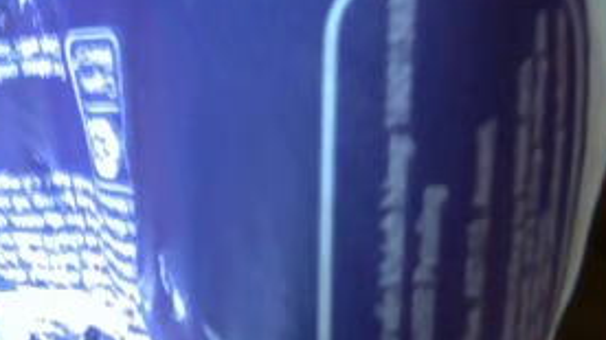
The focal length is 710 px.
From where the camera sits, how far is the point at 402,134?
5.5cm

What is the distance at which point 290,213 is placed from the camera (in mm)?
59

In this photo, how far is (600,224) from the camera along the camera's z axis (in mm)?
100

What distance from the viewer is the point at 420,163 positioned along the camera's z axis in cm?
5.5

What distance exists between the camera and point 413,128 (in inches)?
2.15

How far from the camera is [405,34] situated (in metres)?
0.053

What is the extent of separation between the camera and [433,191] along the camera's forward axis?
5.6cm

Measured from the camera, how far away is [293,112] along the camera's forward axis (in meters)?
0.057
